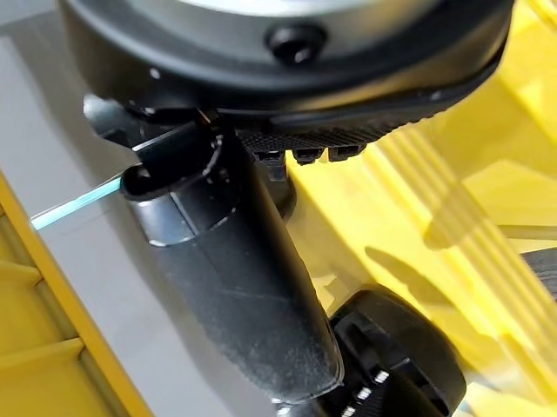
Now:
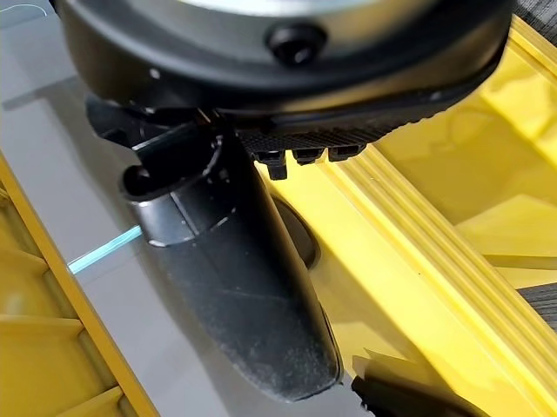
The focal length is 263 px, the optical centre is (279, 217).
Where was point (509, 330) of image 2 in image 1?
[478, 260]
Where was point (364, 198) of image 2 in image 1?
hidden
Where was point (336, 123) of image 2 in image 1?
on the gripper
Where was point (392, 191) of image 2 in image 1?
hidden
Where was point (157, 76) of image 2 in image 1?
on the gripper
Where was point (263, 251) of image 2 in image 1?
on the gripper
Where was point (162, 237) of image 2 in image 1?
on the gripper
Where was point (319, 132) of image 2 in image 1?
on the gripper
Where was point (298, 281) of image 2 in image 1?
on the gripper
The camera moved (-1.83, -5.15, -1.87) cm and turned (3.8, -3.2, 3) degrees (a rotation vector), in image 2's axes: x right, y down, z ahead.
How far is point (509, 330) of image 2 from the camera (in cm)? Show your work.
Match in image 1: (478, 260)
Lens distortion: small
Corrected for the turn = (478, 260) rotated by (-3.8, 3.2, -3) degrees = (507, 269)
Shift in y = 269 - 330 = -61 px
Pixels from centre = 269 - 217 = 52 px
Depth = (focal length · move down - pixels from centre · move ahead) / shift = (263 · (-5.15) - 52 · (-1.87)) / (-61) = (-1354.45 - (-97.24)) / (-61) = -1257.21 / (-61) = 20.6 cm
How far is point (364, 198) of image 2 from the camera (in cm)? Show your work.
Match in image 1: hidden, so can't triangulate
Estimated depth ≈ 23.5 cm
